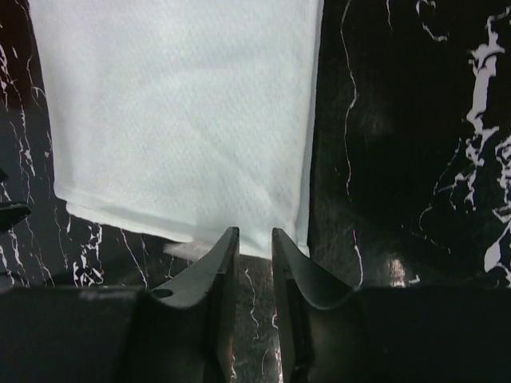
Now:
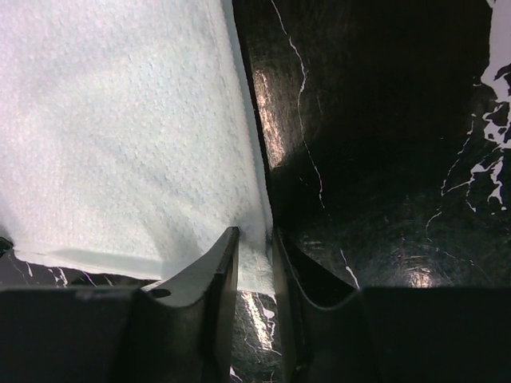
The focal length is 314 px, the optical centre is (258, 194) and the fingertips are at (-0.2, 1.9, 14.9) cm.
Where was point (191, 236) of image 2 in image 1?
[234, 205]
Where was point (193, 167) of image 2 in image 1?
[259, 148]
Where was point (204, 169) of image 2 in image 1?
[266, 151]
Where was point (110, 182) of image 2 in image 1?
[187, 150]
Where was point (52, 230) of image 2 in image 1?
[111, 186]
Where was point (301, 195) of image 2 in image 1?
[333, 182]
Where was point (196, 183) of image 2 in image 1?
[258, 160]
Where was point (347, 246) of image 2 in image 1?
[359, 227]
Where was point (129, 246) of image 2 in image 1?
[173, 208]
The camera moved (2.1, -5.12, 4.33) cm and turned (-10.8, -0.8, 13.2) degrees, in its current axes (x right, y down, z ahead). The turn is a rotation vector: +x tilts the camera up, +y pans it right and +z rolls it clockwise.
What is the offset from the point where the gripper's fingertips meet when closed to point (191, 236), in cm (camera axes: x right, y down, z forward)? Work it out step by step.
Same point in image 1: (234, 205)
Lens distortion: small
Without the rotation = (234, 205) rotated by (10.8, 0.8, -13.2) degrees = (234, 151)
Disparity in y = 151 - 236 = -85 px
Pixels from centre = 151 - 194 = -43 px
Depth = (focal length * move down - pixels from centre * move ahead) / disparity = (314 * (-5.12) - (-43) * 4.33) / (-85) = (-1607.68 - (-186.19)) / (-85) = -1421.49 / (-85) = 16.7 cm
Right of the camera = (x - centre x) * depth / focal length = (191 - 258) * 16.7 / 314 = -3.6 cm
Down from the camera = (y - centre y) * depth / focal length = (236 - 194) * 16.7 / 314 = 2.2 cm
From the fingertips = (right, down, depth) - fingertips = (-3.6, 2.2, 16.7) - (-0.2, 1.9, 14.9) = (-3.4, 0.3, 1.8) cm
Between the fingers? maybe
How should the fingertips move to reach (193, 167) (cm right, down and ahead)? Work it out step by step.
Same point in image 1: (259, 148)
Lens distortion: small
Without the rotation = (259, 148) rotated by (10.8, 0.8, -13.2) degrees = (245, 86)
Disparity in y = 86 - 167 = -81 px
Pixels from centre = 86 - 194 = -108 px
Depth = (focal length * move down - pixels from centre * move ahead) / disparity = (314 * (-5.12) - (-108) * 4.33) / (-81) = (-1607.68 - (-467.64)) / (-81) = -1140.04 / (-81) = 14.1 cm
Right of the camera = (x - centre x) * depth / focal length = (193 - 258) * 14.1 / 314 = -2.9 cm
Down from the camera = (y - centre y) * depth / focal length = (167 - 194) * 14.1 / 314 = -1.2 cm
From the fingertips = (right, down, depth) - fingertips = (-2.9, -1.2, 14.1) - (-0.2, 1.9, 14.9) = (-2.7, -3.1, -0.8) cm
Between the fingers? no
